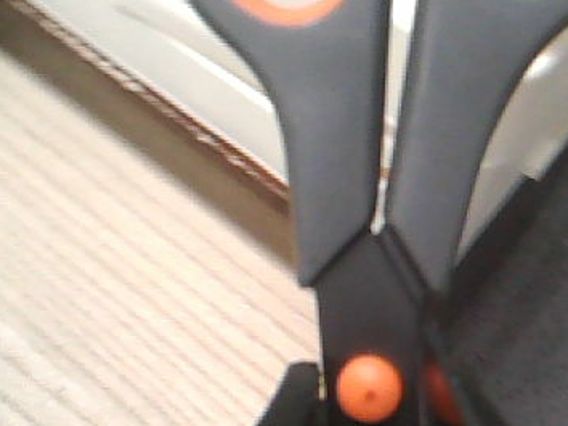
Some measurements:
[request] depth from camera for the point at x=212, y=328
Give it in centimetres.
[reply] Around 36.4 cm
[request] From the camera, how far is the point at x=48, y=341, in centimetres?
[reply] Around 35.4 cm
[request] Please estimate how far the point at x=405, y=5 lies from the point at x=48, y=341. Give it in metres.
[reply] Around 0.219 m
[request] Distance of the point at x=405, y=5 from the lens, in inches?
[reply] Around 8.9 in
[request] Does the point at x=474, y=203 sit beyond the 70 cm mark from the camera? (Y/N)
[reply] N
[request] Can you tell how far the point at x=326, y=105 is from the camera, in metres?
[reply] Around 0.097 m
